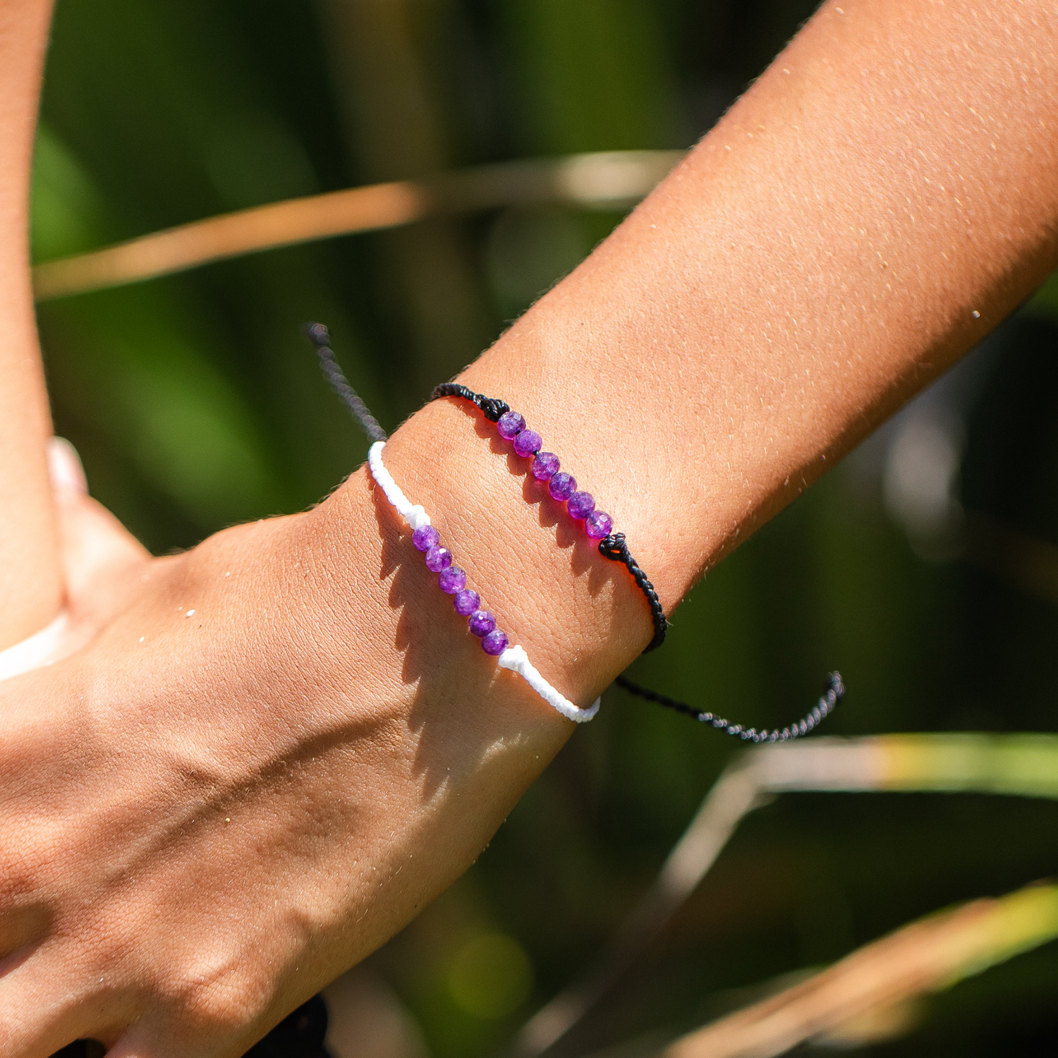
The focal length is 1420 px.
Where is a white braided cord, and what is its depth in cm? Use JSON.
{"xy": [511, 653], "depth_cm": 21.8}
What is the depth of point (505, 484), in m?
0.222
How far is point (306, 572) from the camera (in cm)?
23.0
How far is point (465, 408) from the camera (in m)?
0.228
